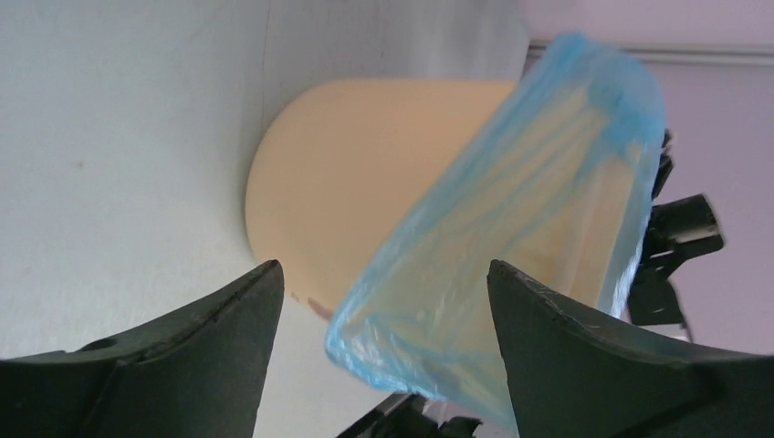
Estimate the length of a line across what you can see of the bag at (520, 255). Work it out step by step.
Real span ≈ 19.8 cm
Edge pixels: (406, 391), (659, 92)
Span in pixels = √((659 − 406)² + (391 − 92)²) = 392 px
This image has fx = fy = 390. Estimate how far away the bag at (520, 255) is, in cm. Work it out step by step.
Distance from the camera = focal length × real span / span in pixels = 390 × 19.8 / 392 = 19.7 cm
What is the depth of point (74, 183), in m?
0.204
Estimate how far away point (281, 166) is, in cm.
26.0
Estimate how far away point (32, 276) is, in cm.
19.9
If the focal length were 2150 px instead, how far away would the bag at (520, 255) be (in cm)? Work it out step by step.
Distance from the camera = focal length × real span / span in pixels = 2150 × 19.8 / 392 = 108.6 cm
